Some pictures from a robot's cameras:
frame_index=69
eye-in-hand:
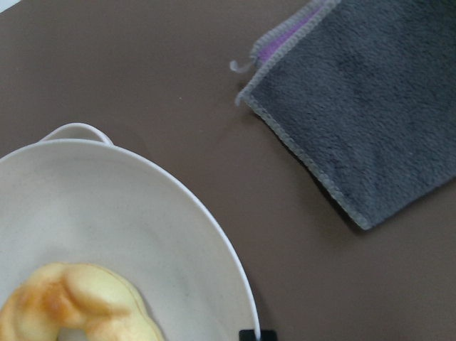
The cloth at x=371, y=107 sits 7 in from the camera.
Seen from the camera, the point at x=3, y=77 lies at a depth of 11 in.
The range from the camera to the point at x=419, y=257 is 7 in.
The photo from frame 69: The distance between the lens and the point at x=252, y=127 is 8 in.
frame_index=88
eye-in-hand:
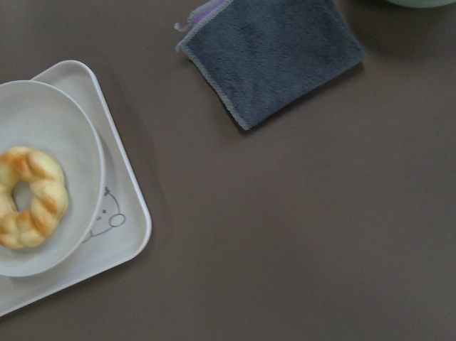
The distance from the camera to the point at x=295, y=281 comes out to 11 in.
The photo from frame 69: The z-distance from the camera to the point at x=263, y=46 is 8 in.
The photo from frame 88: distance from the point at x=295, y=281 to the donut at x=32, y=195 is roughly 11 in
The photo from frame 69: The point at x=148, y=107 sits 9 in from the camera.
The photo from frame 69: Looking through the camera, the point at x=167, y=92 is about 9 in away.
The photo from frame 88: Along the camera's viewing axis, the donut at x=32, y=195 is 13 in out.
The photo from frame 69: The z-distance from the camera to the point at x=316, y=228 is 8 in.
